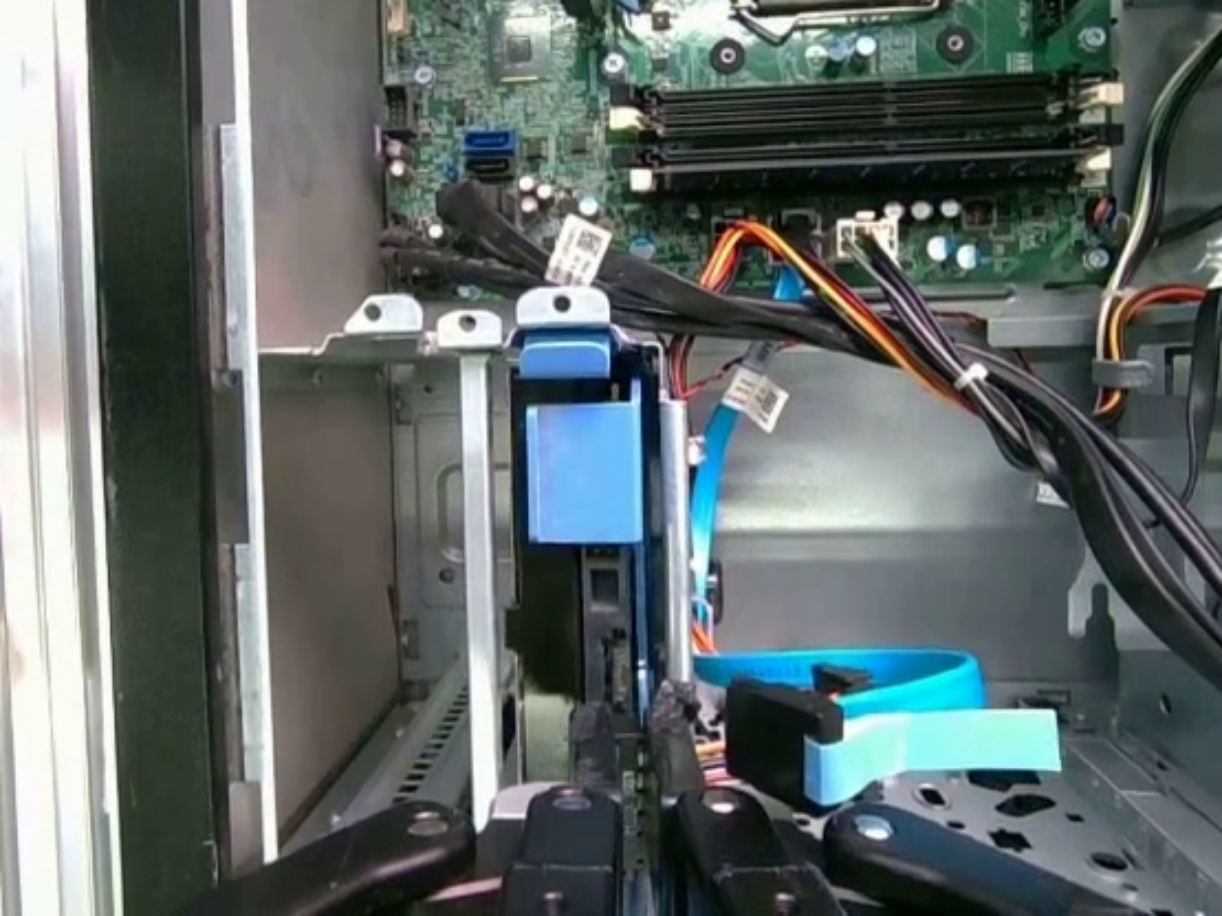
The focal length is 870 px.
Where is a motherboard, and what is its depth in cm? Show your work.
Position in the image: (668, 51)
Opposite edges: (386, 72), (1113, 72)
Size in the image = 1113 − 386 = 727 px
True size ≈ 24.1 cm
Depth = focal length × true size / size in the image = 870 × 24.1 / 727 = 28.8 cm
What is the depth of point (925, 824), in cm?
10.6
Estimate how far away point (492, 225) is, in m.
0.248
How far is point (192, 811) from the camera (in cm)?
15.4
